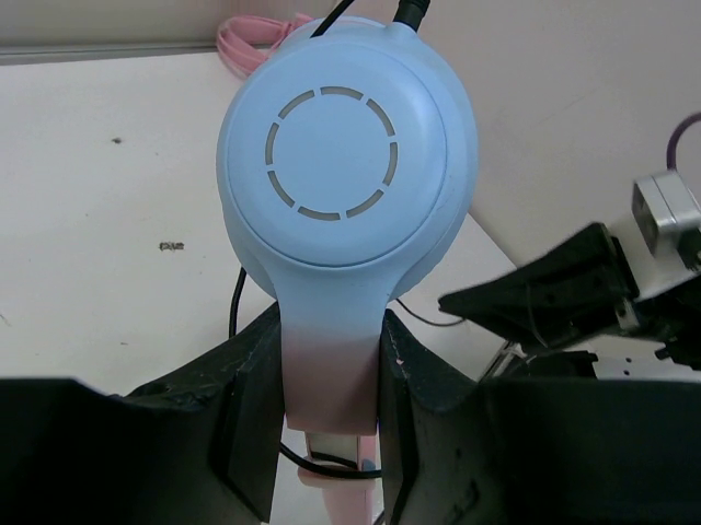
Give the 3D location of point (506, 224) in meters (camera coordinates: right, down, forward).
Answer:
(0.303, -0.081, 0.834)

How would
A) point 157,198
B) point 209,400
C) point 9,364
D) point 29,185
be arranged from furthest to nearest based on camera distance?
point 157,198 → point 29,185 → point 9,364 → point 209,400

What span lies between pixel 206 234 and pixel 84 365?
205 mm

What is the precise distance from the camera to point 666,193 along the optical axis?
0.259 metres

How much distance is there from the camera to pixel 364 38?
107mm

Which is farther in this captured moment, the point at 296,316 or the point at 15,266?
the point at 15,266

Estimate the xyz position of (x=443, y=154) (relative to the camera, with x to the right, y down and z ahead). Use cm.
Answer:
(2.3, -2.7, 10.5)

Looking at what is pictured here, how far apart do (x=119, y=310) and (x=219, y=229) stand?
0.161m

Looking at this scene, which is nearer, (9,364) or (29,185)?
(9,364)

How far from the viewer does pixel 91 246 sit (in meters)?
0.460

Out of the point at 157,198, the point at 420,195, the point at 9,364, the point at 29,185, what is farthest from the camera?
the point at 157,198

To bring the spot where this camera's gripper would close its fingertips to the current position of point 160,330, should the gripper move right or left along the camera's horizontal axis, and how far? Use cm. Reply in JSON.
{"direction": "left", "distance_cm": 19.3}

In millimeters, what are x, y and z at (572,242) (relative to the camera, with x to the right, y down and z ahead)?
(161, -17, 310)

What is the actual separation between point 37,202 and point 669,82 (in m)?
0.815

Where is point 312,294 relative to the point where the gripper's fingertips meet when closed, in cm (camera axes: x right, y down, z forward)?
(-0.4, -0.9, -3.5)

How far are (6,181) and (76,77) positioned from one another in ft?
0.654

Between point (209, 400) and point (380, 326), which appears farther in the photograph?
point (380, 326)

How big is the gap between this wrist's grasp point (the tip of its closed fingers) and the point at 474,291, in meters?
0.208

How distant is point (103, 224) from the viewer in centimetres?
47.9

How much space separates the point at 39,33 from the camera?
56.6cm

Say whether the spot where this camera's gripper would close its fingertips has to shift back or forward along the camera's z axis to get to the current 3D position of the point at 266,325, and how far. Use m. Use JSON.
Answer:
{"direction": "back", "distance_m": 0.027}

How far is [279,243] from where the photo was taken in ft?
0.355

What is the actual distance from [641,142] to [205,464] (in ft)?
2.526

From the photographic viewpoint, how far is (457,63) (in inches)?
30.57

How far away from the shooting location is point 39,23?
21.92 inches

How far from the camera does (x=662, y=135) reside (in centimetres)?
62.2

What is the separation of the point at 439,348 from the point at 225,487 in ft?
1.915
